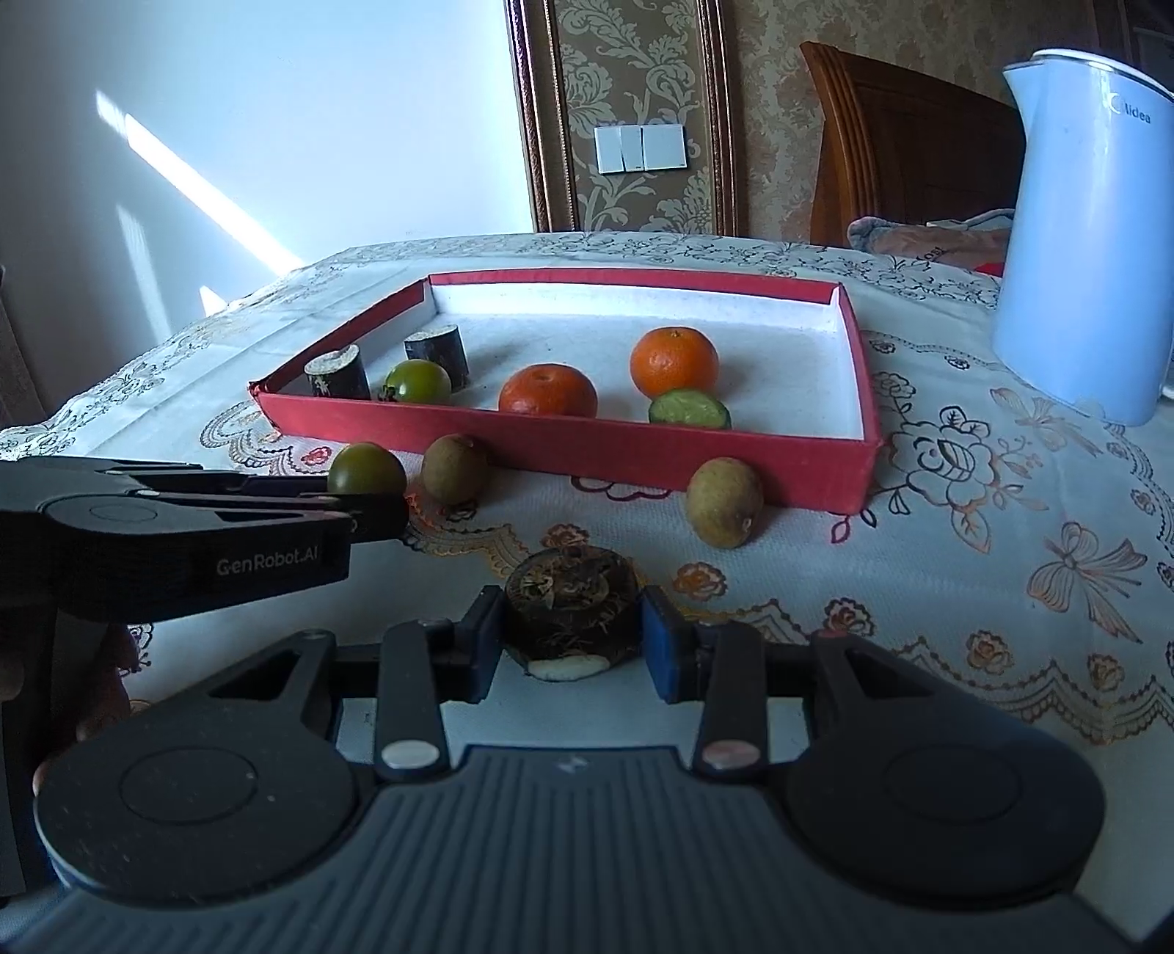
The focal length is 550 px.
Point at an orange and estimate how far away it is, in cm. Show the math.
Position in the image: (670, 359)
Endpoints: (629, 365), (717, 357)
Apparent size = √((717 − 629)² + (365 − 357)²) = 88 px
Actual size ≈ 4.2 cm
Depth = focal length × actual size / apparent size = 550 × 4.2 / 88 = 26.2 cm
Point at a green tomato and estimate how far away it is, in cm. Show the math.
Position in the image: (413, 382)
Endpoints: (385, 379), (450, 383)
Apparent size = √((450 − 385)² + (383 − 379)²) = 65 px
Actual size ≈ 3.4 cm
Depth = focal length × actual size / apparent size = 550 × 3.4 / 65 = 28.8 cm
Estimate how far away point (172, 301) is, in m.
0.84
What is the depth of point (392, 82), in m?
0.75
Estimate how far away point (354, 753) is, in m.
0.13
